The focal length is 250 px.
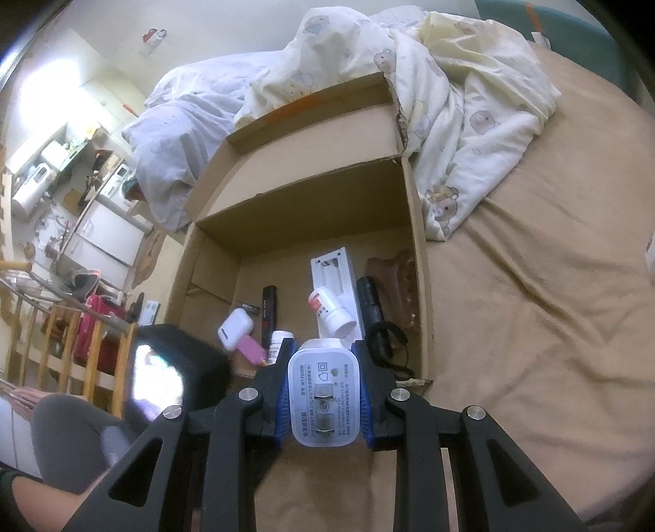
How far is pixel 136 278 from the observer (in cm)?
194.1

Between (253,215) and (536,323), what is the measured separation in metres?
0.323

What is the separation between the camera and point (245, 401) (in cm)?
7.4

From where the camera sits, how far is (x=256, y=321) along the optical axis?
31.8cm

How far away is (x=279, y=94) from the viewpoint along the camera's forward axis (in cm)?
33.9

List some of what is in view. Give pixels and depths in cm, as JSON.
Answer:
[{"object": "tan sheet", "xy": [532, 287], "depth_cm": 17.9}, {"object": "black torch", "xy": [371, 305], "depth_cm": 24.0}, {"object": "white charger plug", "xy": [322, 398], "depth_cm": 8.9}]

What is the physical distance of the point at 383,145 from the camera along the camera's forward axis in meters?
0.206

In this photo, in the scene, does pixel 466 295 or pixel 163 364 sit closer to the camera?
pixel 163 364

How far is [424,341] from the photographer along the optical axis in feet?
0.427

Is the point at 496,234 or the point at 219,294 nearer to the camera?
the point at 496,234

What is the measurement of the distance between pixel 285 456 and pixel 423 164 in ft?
1.202

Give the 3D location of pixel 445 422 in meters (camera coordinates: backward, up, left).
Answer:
(-0.066, -0.045, -0.039)

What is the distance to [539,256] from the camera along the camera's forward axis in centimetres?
18.2

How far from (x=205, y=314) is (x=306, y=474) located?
23.6 centimetres

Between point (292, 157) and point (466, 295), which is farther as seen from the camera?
point (292, 157)

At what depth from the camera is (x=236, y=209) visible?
275mm

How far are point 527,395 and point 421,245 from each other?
161mm

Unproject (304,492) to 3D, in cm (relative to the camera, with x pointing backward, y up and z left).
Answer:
(-19.0, -21.2, 2.1)
